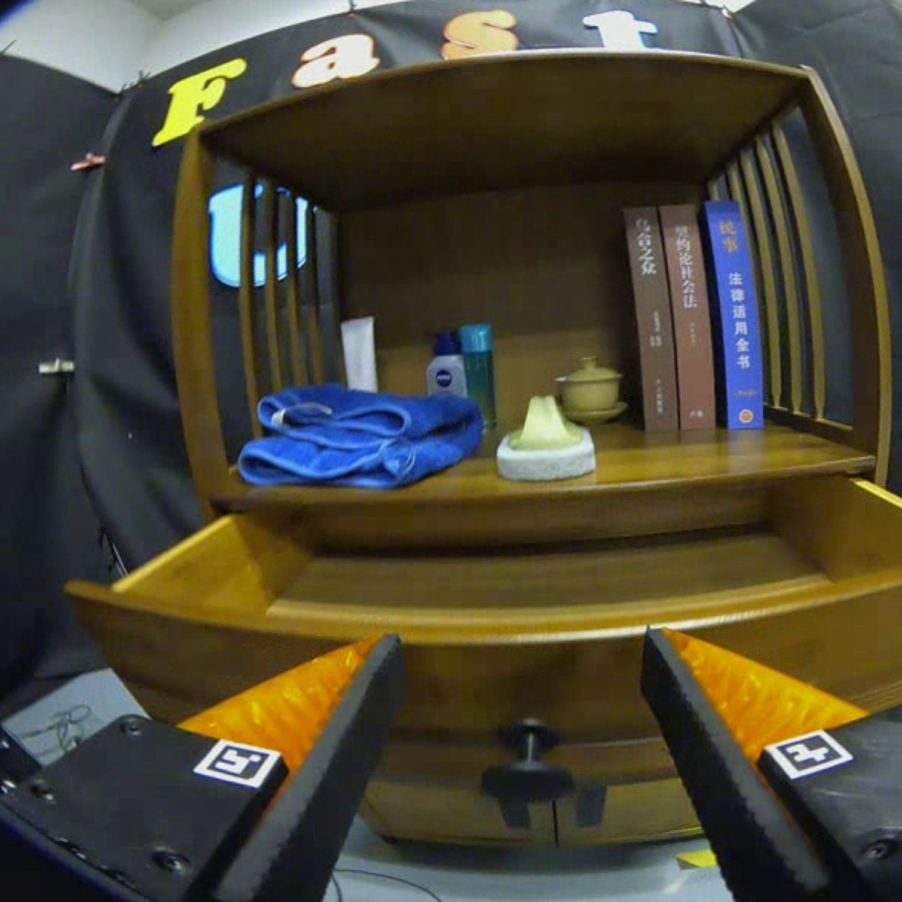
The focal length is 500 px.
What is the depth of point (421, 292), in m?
0.65
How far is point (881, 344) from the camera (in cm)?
28.2
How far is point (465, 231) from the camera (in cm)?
62.6
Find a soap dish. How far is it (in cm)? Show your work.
Pixel: (561, 462)
Opposite edges: (497, 458), (593, 454)
Apparent span = √((593 − 497)² + (458 − 454)²) = 96 px
True span ≈ 6.9 cm
Distance = focal length × true span ÷ apparent span = 500 × 6.9 ÷ 96 = 35.9 cm
